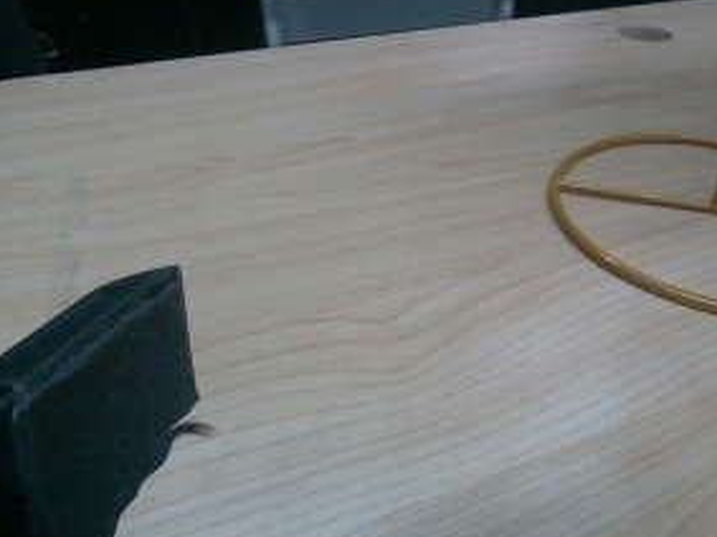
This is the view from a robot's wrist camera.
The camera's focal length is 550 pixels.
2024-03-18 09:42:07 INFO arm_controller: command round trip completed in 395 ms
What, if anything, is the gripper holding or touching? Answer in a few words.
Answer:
Nothing that can be seen.
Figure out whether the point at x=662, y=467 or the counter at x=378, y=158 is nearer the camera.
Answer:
point at x=662, y=467
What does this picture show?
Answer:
A light wood-grain surface with part of a yellow ring-shaped object with a crossbar at the right, and a dark gripper finger at the lower left.
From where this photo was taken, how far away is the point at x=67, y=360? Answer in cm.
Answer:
6.5
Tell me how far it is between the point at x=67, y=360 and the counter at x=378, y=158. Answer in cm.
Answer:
27.0
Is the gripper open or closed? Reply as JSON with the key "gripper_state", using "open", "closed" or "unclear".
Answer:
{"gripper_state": "unclear"}
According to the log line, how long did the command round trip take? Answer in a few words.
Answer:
395 ms
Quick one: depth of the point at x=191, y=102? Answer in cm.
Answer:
40.3
